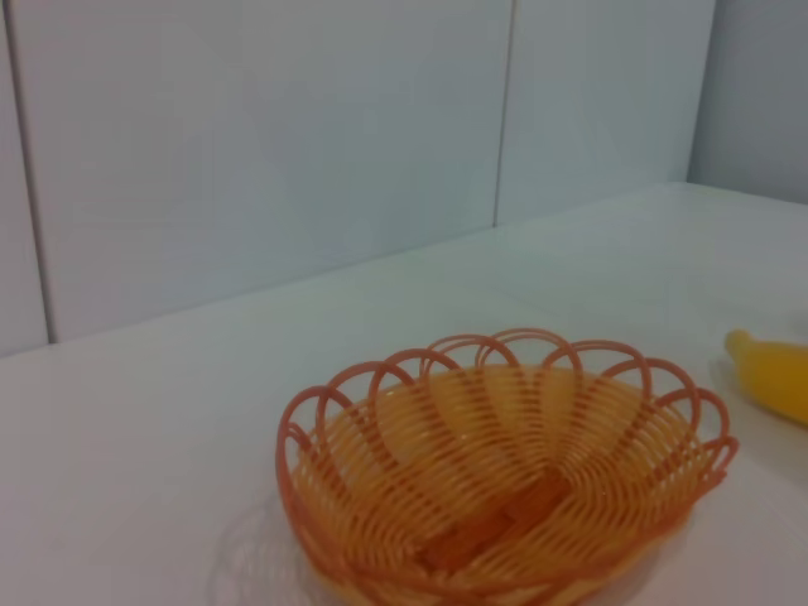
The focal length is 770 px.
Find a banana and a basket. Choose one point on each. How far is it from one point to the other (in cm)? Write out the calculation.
Banana: at (770, 373), depth ≈ 38.2 cm
Basket: at (504, 472), depth ≈ 30.9 cm
Gap in the image plane ≈ 14.5 cm
Depth gap = 38.2 − 30.9 = 7.3 cm
Straight-line distance = √(gap in the image plane² + depth gap²) = √(14.5² + 7.3²) = 16.2 cm
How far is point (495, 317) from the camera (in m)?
0.485
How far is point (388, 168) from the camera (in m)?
0.564
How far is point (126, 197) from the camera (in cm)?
42.6
